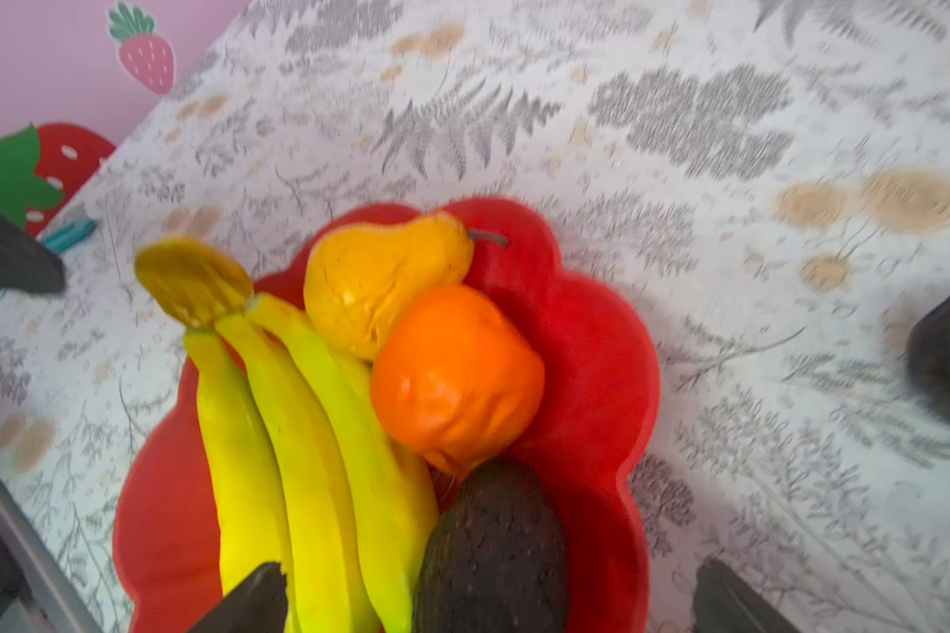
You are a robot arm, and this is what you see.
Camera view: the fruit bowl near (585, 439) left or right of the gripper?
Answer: right
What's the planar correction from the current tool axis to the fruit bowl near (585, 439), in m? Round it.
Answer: right by 0.04 metres, down by 0.03 metres
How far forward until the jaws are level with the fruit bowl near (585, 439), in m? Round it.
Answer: approx. 0.08 metres
